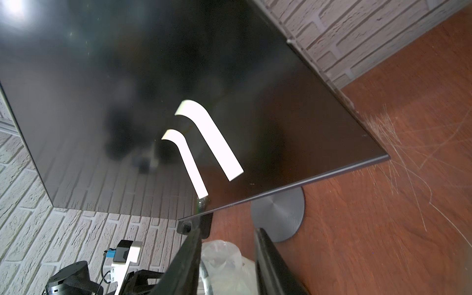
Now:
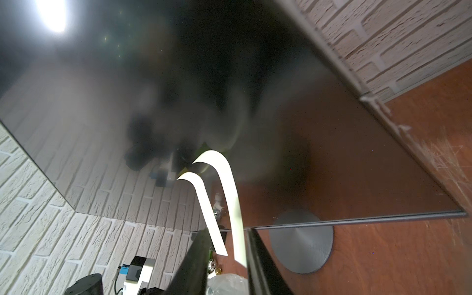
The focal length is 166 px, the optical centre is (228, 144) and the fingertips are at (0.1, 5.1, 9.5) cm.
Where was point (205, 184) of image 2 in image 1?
[188, 143]
